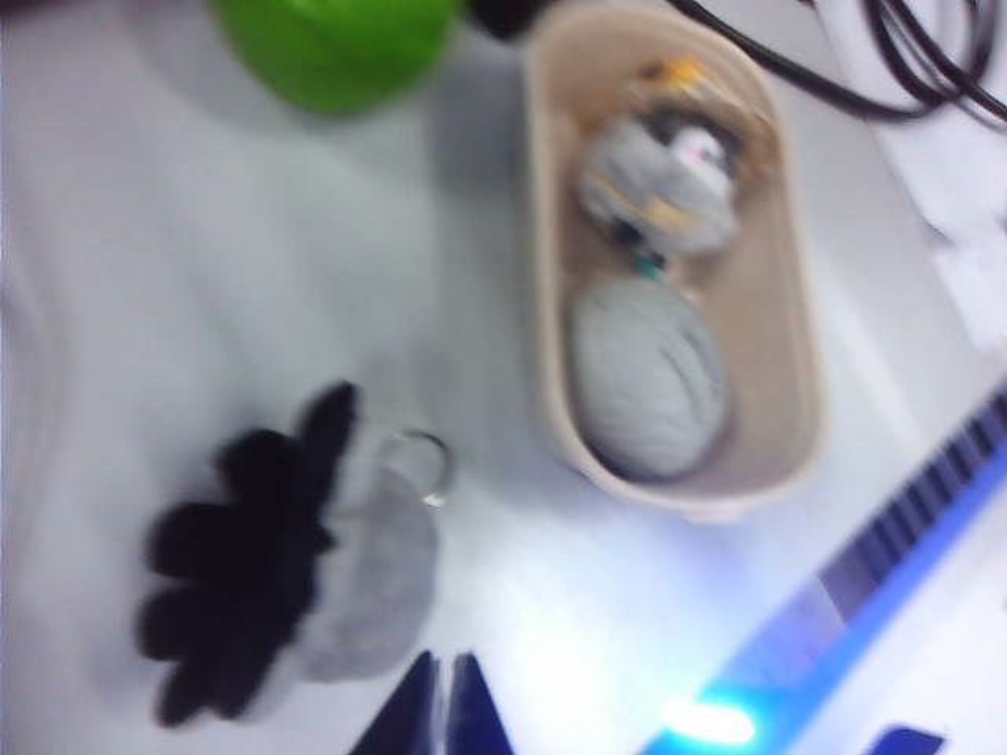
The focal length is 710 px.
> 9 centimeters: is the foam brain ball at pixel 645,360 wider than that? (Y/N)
N.
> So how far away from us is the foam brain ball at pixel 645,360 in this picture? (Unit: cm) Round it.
About 23 centimeters.
